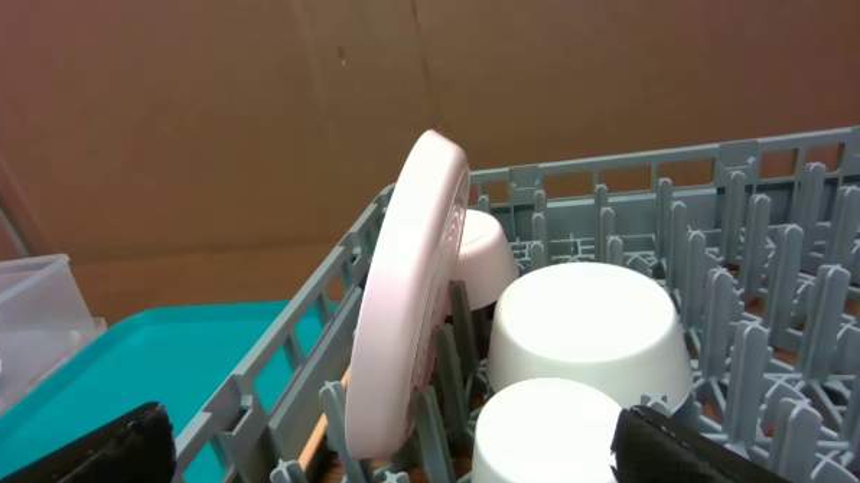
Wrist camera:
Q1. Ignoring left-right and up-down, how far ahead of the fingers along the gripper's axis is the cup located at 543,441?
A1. Around 4.9 cm

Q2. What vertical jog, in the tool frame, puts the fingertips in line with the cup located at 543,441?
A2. Down 5.4 cm

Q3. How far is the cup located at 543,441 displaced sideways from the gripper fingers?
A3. Right 5.2 cm

